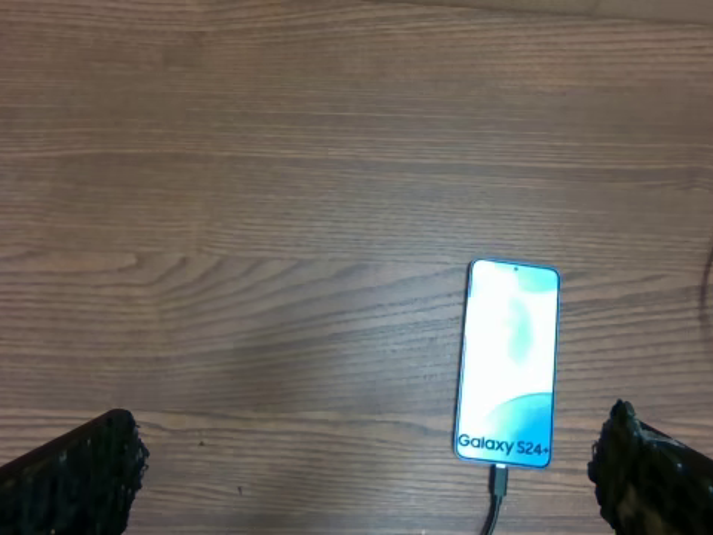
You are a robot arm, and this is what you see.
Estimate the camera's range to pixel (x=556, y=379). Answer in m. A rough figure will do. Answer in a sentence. The range from the camera to pixel (x=556, y=379) is 0.38 m.
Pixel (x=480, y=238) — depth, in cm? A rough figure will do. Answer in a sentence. Pixel (x=480, y=238) appears at a camera distance of 41 cm.
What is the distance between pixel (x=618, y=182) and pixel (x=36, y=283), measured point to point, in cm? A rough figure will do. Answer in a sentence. A string stretched from pixel (x=618, y=182) to pixel (x=36, y=283) would measure 50 cm.
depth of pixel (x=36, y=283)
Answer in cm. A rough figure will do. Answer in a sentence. Seen from the camera, pixel (x=36, y=283) lies at a depth of 39 cm.
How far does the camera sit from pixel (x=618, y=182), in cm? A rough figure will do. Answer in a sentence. Pixel (x=618, y=182) has a depth from the camera of 42 cm.
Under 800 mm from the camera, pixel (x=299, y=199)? yes
